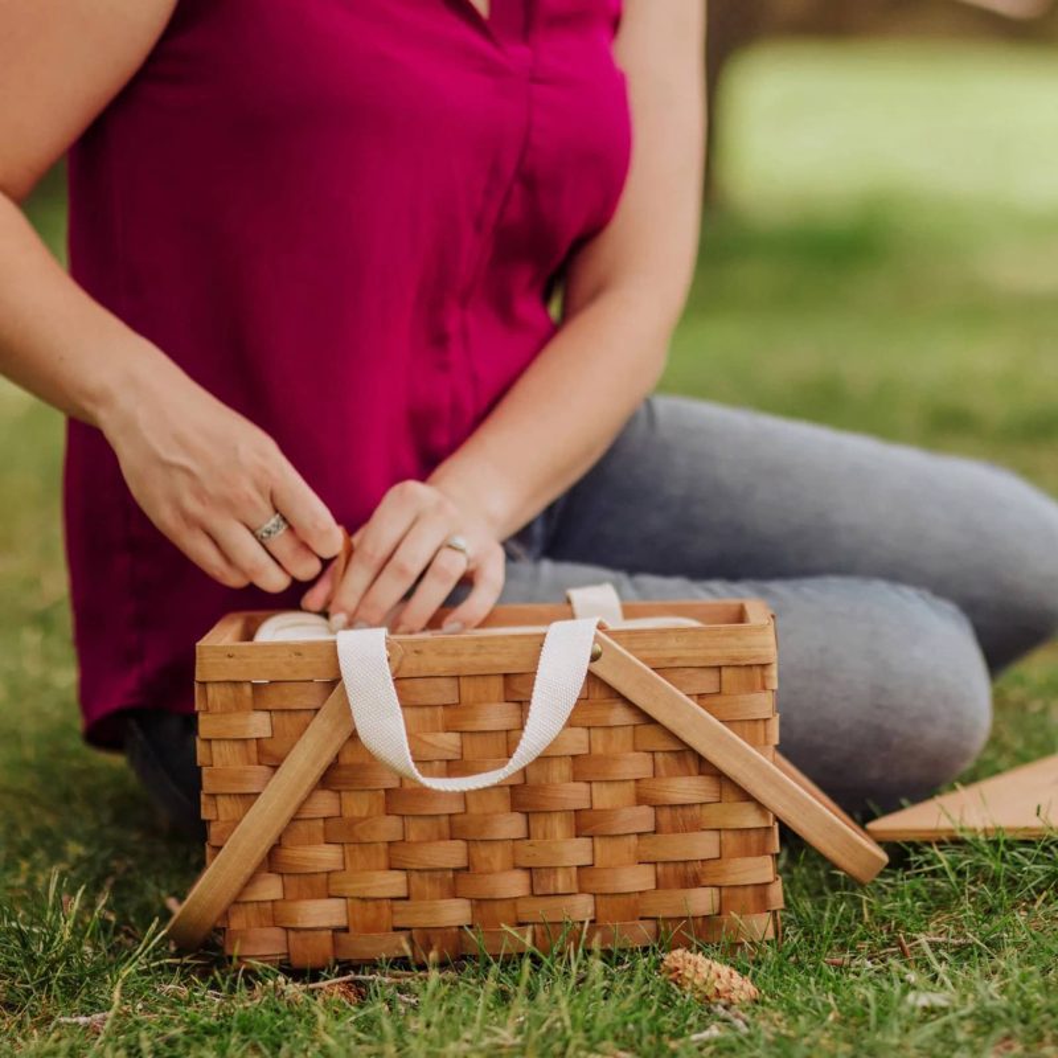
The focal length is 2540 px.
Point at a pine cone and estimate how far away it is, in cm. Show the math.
Position in the image: (708, 977)
Endpoints: (663, 960), (759, 997)
Size in pixels = sqrt((759 - 663)^2 + (997 - 960)^2) = 103 px
Real size: about 4.7 cm
Distance from the camera = focal length * real size / size in pixels = 2540 * 4.7 / 103 = 115.9 cm
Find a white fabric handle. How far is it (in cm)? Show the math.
Position in the image: (390, 718)
Endpoints: (351, 708), (581, 687)
Size in pixels = sqrt((581 - 351)^2 + (708 - 687)^2) = 231 px
Real size: about 10.7 cm
Distance from the camera = focal length * real size / size in pixels = 2540 * 10.7 / 231 = 117.7 cm
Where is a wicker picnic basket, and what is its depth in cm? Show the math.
Position in the image: (508, 839)
Endpoints: (206, 807), (836, 807)
Size in pixels = 836 - 206 = 630 px
Real size: about 30.1 cm
Distance from the camera = focal length * real size / size in pixels = 2540 * 30.1 / 630 = 121.4 cm
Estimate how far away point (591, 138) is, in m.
1.420
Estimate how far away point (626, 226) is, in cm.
150.3
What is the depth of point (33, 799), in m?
1.584
